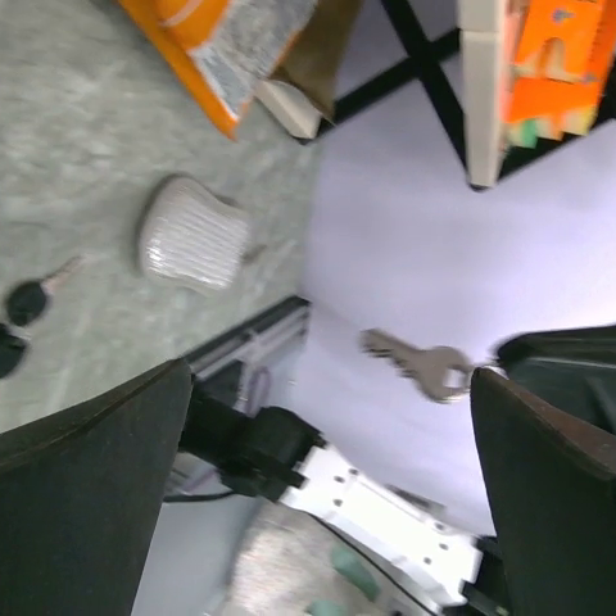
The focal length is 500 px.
Is the silver key @ (440, 371) found on the right side of the jaws from the camera's view? Answer yes or no. Yes.
Quick check: fingertips to the silver key @ (440, 371), along the approach axis, how far? Use inches. Number only. 0.5
